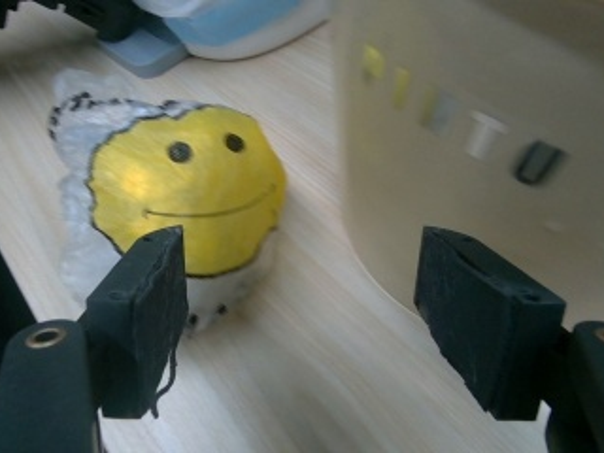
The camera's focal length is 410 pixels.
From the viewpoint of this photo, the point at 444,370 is 6.1 inches away.
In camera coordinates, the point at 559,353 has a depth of 2.7 inches.
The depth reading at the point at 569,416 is 2.6 inches.
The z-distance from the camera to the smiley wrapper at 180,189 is 5.2 inches.
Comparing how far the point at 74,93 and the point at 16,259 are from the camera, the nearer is the point at 74,93.
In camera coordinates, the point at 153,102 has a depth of 9.6 inches.
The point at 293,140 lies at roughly 8.8 inches from the camera.
